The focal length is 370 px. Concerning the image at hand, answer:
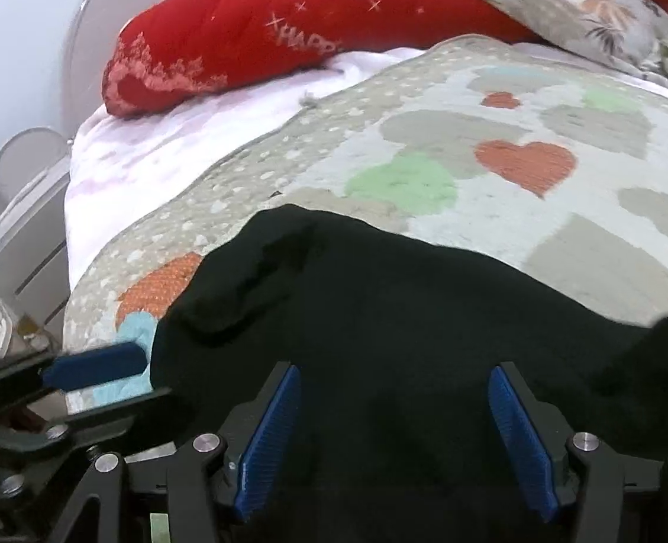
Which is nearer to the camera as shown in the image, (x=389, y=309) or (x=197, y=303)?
(x=389, y=309)

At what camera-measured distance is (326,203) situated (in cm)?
29.9

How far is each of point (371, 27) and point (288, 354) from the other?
60.0cm

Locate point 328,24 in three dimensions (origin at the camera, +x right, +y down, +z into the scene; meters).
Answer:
(-0.026, -0.436, 0.542)

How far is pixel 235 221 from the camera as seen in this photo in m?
0.320

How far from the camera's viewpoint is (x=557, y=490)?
2.14 inches

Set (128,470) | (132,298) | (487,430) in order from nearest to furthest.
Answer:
(128,470) < (487,430) < (132,298)

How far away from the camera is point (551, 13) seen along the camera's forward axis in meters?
0.408

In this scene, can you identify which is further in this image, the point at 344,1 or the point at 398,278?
the point at 344,1

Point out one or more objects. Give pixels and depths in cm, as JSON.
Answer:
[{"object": "pants", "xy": [445, 389], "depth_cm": 14.4}, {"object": "heart-print quilt", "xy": [534, 164], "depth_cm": 26.8}]

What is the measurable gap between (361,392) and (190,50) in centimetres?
71.0

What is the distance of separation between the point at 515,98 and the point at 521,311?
320mm

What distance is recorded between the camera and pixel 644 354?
0.110m

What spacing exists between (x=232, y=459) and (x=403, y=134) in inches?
13.45

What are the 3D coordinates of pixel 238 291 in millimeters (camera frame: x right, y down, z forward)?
(-55, 11, 206)

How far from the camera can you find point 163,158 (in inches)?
20.18

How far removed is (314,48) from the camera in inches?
22.86

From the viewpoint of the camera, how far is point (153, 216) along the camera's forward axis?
345 mm
